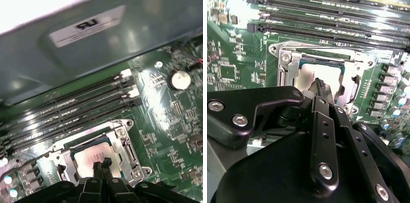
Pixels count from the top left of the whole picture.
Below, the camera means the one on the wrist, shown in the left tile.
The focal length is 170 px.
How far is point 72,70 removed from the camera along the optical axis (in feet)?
0.450

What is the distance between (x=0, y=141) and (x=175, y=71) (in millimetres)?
195

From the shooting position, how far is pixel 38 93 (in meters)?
0.175

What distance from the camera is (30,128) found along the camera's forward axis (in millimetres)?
174

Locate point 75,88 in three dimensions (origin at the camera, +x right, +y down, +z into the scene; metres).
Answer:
(-0.027, -0.013, 0.177)

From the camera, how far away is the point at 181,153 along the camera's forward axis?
0.187m

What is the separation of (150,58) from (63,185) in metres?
0.150

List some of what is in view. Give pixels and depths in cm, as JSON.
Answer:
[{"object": "cpu", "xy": [84, 157], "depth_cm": 17.1}]

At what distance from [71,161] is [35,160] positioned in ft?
0.133

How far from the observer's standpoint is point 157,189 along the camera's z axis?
0.334 ft

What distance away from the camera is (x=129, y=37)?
0.109m

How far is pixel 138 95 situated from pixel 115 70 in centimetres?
3.7

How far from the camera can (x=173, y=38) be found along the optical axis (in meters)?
0.176

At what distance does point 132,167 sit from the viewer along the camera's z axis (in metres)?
0.178

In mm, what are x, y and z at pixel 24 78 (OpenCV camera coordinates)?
(-52, -15, 108)
